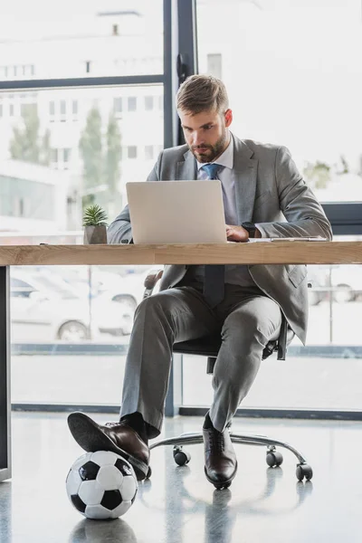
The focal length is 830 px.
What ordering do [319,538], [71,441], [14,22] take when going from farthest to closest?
1. [14,22]
2. [71,441]
3. [319,538]

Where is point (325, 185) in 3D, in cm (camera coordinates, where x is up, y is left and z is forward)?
(42, -70, 400)

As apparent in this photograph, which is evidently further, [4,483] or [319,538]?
[4,483]

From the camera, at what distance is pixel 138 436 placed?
251cm

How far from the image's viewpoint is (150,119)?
4207 mm

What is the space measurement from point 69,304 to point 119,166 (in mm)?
766

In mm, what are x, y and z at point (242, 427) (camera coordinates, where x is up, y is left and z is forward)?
(-733, -287, 3887)

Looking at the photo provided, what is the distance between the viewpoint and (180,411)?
4230 mm

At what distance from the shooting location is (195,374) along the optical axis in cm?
428

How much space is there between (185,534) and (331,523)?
43 centimetres

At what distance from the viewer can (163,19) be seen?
13.4 feet

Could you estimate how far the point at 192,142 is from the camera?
3.12 metres

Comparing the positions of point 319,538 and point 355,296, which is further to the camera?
point 355,296

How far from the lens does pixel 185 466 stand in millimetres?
3143

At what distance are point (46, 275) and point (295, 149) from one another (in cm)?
144

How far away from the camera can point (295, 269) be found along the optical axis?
2.99 meters

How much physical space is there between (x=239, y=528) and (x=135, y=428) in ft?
1.44

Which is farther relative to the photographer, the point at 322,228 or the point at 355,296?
the point at 355,296

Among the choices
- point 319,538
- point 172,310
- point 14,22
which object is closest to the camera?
point 319,538

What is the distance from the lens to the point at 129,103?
13.9ft

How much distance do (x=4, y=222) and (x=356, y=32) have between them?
1994mm

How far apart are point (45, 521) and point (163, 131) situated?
230 cm

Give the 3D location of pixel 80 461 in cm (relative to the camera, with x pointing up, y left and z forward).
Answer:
(-55, 29, 239)
